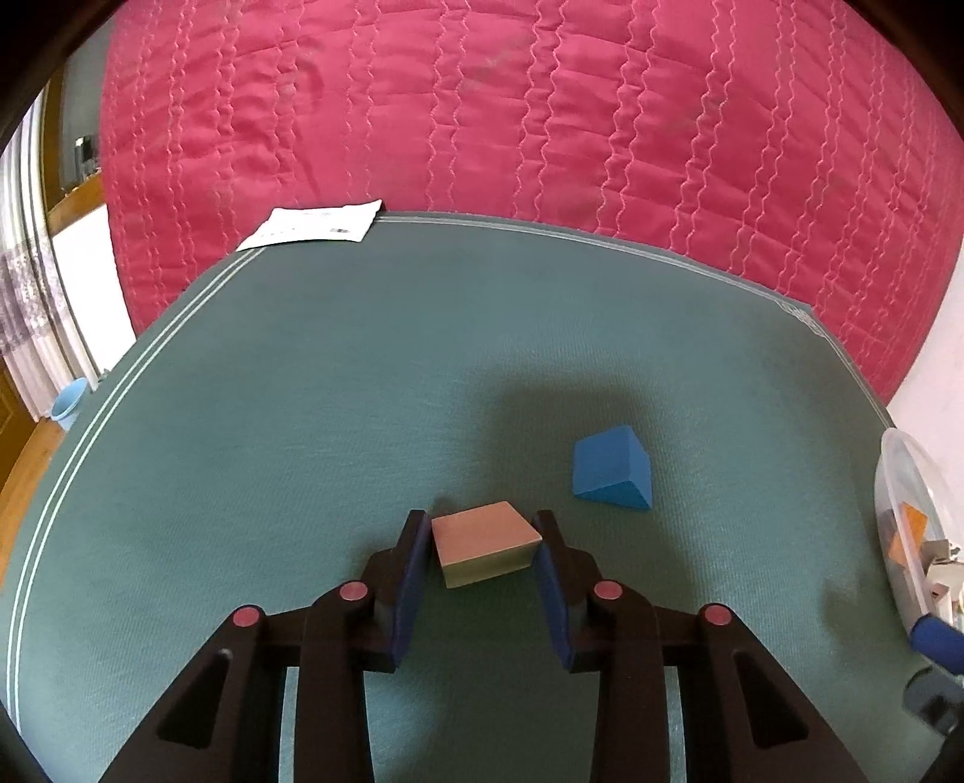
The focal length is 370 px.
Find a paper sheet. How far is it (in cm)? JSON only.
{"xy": [349, 224], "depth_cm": 33.2}
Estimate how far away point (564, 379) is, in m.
0.203
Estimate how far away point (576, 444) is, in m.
0.169
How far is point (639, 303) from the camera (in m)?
0.277
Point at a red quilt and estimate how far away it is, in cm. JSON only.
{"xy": [500, 123], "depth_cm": 30.7}
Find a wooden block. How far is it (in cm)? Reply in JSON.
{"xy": [483, 542], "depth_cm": 11.2}
